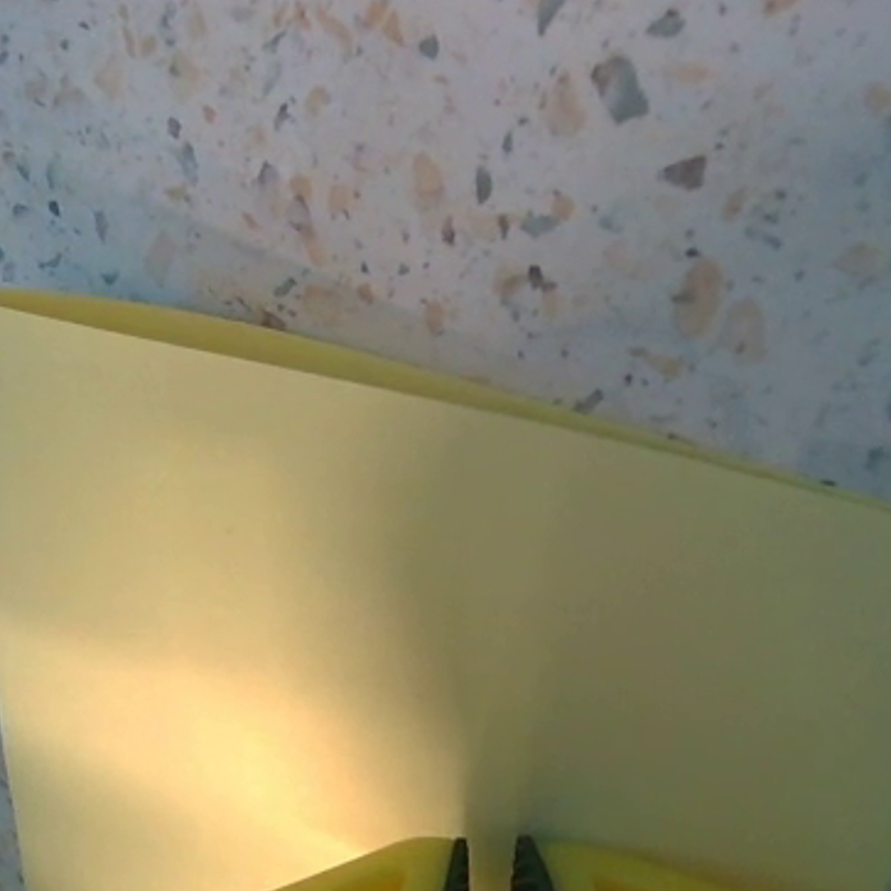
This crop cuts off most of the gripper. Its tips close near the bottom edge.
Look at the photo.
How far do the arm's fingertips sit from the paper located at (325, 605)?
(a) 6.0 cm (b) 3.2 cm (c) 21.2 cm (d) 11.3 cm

(b) 3.2 cm

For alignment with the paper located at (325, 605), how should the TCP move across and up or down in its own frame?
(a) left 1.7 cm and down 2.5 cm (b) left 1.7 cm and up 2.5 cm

(b) left 1.7 cm and up 2.5 cm

